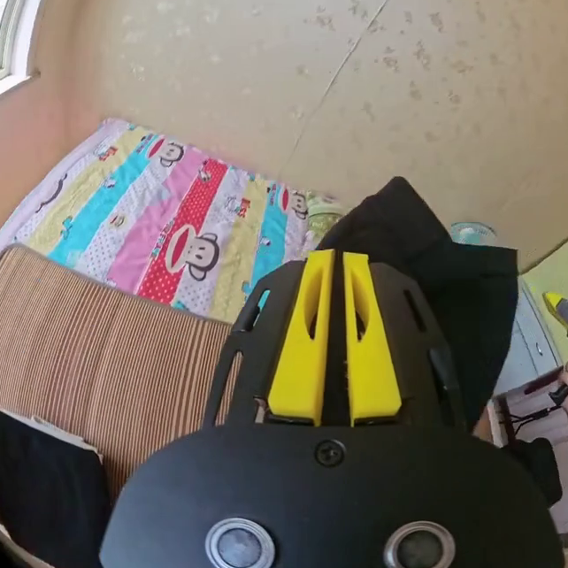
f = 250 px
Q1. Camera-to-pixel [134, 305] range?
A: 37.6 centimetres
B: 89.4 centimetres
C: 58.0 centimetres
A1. C: 58.0 centimetres

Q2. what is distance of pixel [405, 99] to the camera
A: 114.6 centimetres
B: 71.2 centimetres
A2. B: 71.2 centimetres

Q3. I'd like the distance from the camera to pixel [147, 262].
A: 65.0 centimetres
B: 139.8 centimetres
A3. A: 65.0 centimetres

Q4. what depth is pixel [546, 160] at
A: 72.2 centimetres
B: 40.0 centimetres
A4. A: 72.2 centimetres

